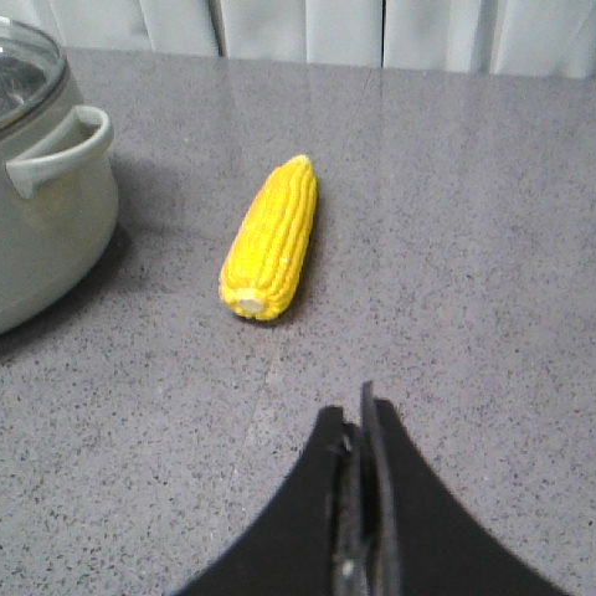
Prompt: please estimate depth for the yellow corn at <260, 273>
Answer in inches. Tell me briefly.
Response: Close to 15.3 in.

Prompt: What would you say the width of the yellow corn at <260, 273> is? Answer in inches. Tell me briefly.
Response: Around 1.9 in across.

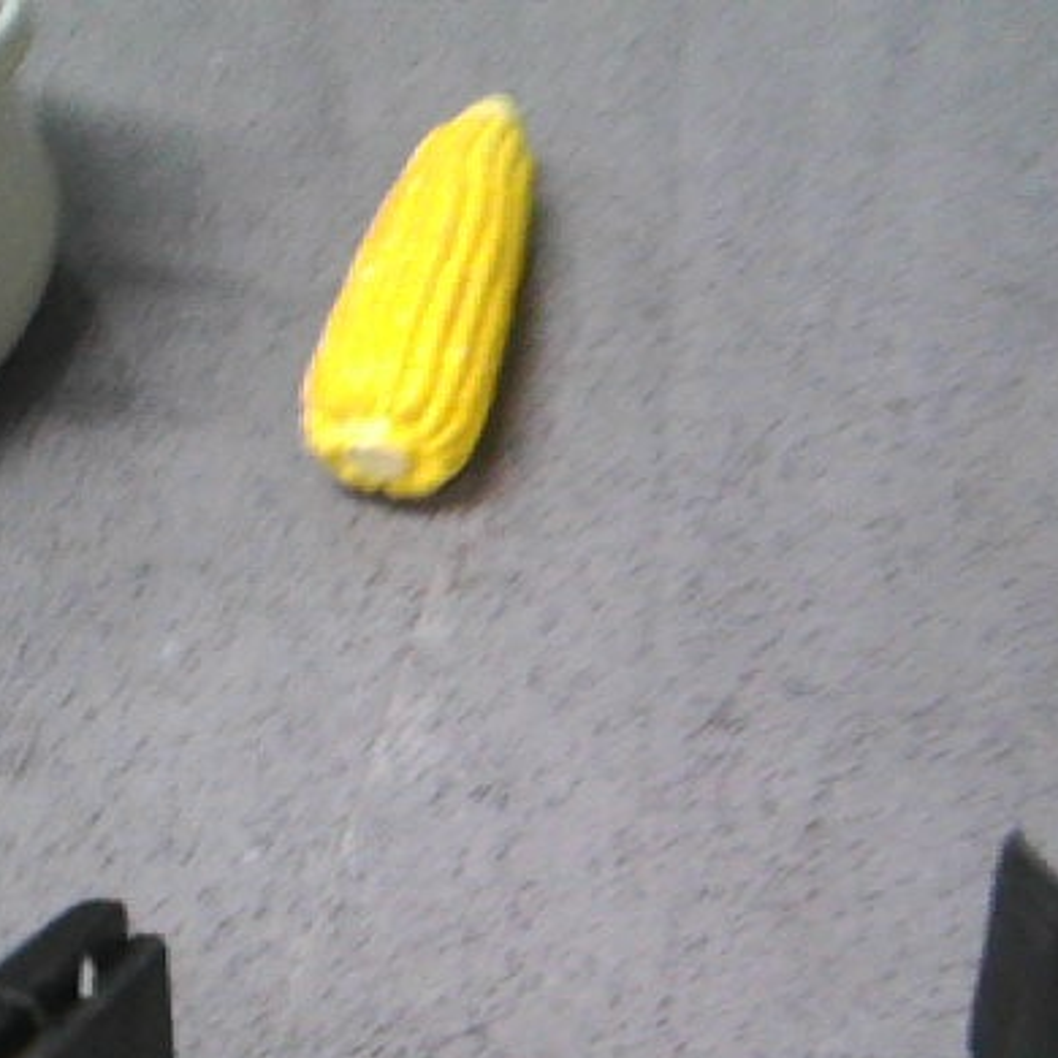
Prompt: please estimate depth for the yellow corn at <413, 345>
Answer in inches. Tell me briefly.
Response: Close to 14.3 in.

